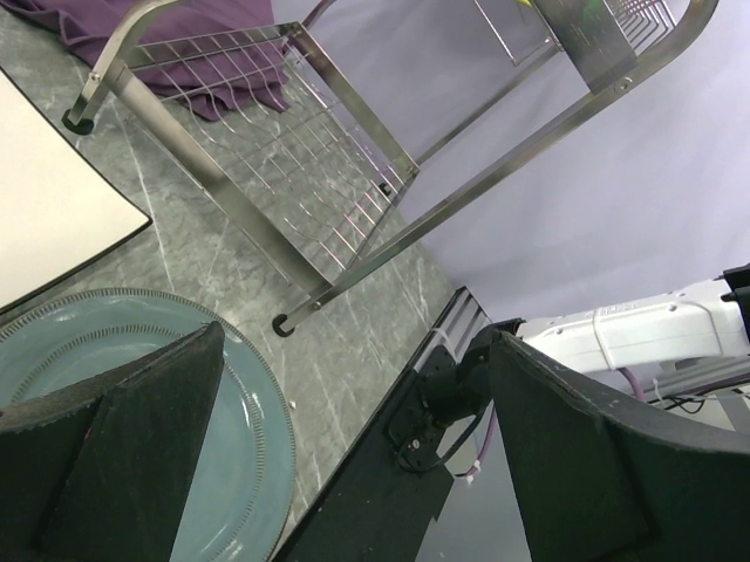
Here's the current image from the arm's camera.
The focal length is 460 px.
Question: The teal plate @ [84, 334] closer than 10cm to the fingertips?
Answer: no

